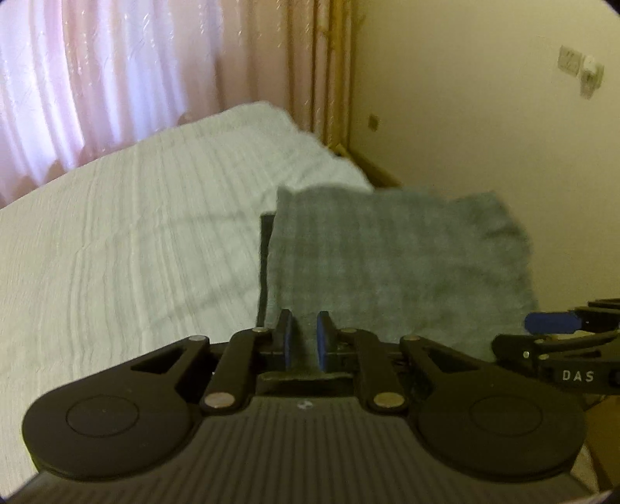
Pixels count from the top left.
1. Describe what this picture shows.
A black gripper is in front of a grey piece of fabric on a bed with a pale cover, with a light curtain and a cream wall behind.
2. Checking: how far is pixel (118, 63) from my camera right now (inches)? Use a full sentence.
In this image, the depth of pixel (118, 63) is roughly 26.0 in.
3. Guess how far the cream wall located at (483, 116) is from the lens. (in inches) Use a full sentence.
From where the picture was taken, the cream wall located at (483, 116) is about 32.5 in away.
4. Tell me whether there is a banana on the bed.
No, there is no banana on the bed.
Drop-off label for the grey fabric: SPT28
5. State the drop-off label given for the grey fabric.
SPT28
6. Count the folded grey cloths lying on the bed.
One
